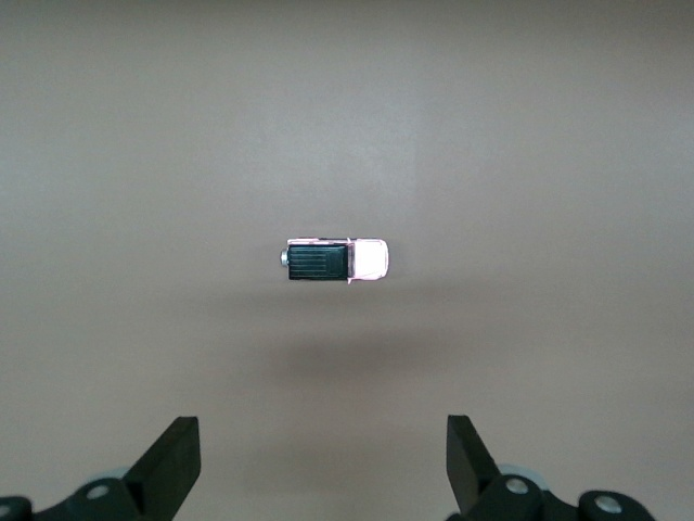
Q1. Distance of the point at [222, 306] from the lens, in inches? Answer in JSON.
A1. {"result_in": 21.9}

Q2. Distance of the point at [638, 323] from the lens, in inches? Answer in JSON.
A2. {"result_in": 22.0}

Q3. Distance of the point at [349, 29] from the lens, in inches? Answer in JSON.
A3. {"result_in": 20.2}

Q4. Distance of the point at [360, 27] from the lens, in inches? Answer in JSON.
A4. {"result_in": 20.2}

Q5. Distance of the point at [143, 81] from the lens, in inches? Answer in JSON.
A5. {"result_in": 20.5}

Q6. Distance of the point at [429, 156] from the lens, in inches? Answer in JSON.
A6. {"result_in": 20.9}

